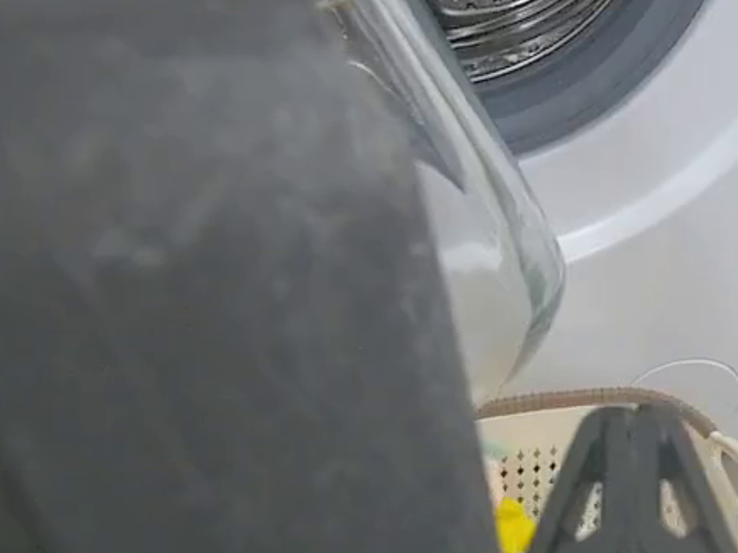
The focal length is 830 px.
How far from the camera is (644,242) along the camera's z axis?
0.546 metres

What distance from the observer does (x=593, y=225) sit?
555 mm

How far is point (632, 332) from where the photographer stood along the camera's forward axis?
23.36 inches

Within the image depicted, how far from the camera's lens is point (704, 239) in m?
0.539

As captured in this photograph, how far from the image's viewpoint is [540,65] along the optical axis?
1.767ft

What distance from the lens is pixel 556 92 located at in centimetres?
51.6

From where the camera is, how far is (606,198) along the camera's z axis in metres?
0.544

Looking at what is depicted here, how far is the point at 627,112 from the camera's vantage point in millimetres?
508

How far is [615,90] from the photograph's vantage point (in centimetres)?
50.2
